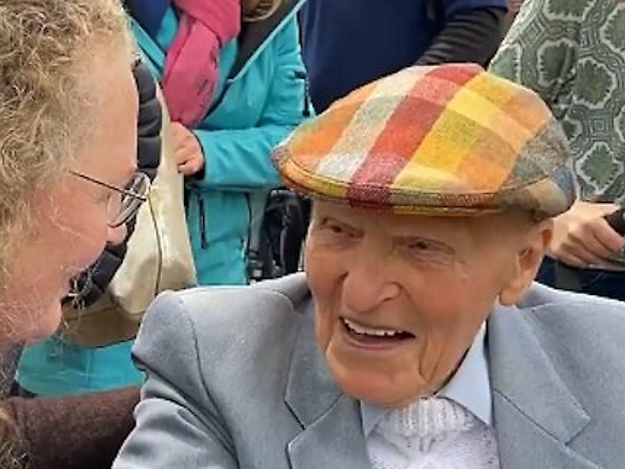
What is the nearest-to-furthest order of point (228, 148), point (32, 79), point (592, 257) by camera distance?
point (32, 79), point (592, 257), point (228, 148)

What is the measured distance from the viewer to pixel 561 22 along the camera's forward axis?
2.81 m

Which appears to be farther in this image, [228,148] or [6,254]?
[228,148]

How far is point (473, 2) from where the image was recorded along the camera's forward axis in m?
3.97

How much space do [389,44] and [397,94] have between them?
221 centimetres

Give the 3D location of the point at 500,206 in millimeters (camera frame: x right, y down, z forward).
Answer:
(218, -32, 1797)

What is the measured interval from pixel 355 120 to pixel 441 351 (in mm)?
309

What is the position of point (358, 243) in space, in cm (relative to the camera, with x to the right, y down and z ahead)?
(6, 1, 187)

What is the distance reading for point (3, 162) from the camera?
1.37 metres

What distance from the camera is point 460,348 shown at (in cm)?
193

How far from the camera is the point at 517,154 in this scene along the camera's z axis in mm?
1828

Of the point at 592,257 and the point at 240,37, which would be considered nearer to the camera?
the point at 592,257

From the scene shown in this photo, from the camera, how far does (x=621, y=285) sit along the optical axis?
2843 mm

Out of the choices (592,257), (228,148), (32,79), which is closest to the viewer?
(32,79)

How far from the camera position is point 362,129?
6.03 feet

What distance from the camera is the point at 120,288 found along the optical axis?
2902 millimetres

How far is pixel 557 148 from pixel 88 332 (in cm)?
135

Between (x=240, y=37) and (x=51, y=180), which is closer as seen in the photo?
(x=51, y=180)

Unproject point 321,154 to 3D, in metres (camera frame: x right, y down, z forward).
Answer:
(0.01, -0.10, 1.85)

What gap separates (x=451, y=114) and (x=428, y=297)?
0.73 ft

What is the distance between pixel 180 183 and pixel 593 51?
2.81 feet

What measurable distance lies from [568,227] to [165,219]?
0.81 meters

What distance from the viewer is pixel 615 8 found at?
2776mm
